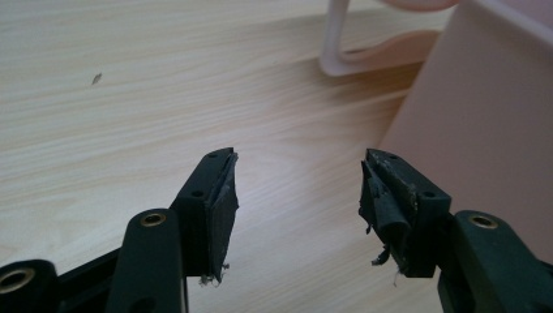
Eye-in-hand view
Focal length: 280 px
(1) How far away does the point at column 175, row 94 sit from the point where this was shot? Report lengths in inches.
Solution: The point at column 175, row 94 has a depth from the camera of 9.7 in.
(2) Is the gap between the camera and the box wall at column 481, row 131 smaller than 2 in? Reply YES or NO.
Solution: NO
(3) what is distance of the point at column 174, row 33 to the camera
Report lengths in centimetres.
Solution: From the lens, the point at column 174, row 33 is about 30.7 cm away.
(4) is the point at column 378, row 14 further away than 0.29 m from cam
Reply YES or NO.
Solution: YES
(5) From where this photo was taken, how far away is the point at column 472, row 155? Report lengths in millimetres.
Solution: From the lens, the point at column 472, row 155 is about 133 mm away.
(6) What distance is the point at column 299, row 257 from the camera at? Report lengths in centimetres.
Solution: The point at column 299, row 257 is at a depth of 16.9 cm.
